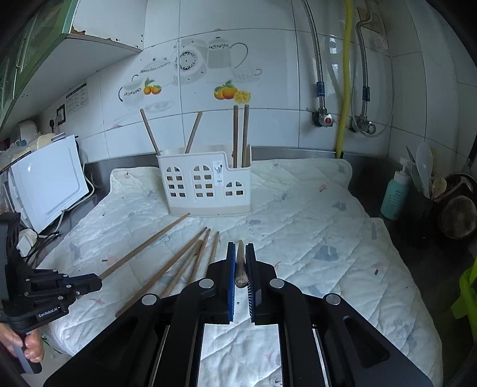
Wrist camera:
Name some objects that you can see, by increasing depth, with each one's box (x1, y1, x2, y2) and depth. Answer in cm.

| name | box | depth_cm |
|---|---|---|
| white plastic basket | [157, 145, 251, 216] | 36.4 |
| white quilted mat | [41, 159, 442, 387] | 36.7 |

